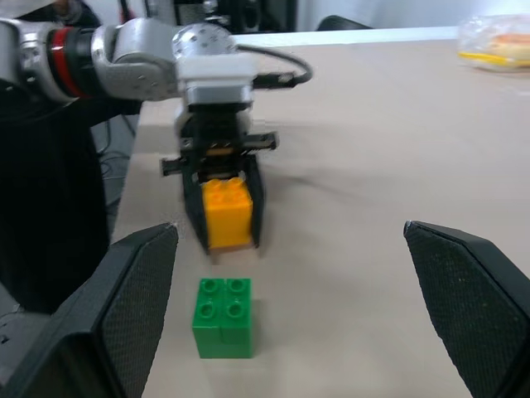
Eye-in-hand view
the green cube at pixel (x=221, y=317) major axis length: 0.044 m
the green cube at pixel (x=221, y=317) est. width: 0.030 m
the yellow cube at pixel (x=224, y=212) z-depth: 0.227 m
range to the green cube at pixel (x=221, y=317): 0.169 m
